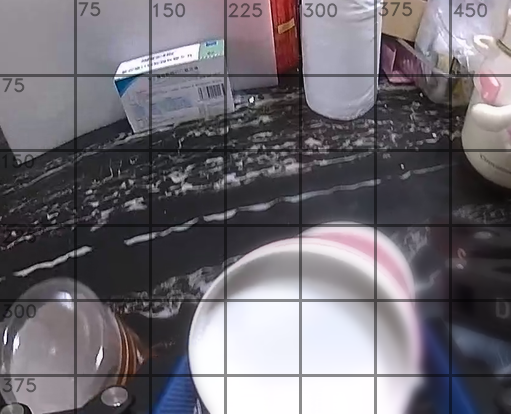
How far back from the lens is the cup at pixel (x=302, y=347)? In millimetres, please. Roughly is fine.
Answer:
100
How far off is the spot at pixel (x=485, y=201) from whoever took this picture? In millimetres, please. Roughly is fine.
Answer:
283
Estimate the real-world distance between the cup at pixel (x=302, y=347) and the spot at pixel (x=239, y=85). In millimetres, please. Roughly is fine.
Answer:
390
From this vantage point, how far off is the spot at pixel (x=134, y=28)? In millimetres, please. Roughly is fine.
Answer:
369
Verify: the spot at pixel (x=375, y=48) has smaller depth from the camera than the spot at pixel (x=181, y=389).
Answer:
no
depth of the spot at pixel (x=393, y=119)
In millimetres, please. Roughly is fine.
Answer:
372
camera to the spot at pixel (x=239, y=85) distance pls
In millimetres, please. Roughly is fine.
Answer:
441
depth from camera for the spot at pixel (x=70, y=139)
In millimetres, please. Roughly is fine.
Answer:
444
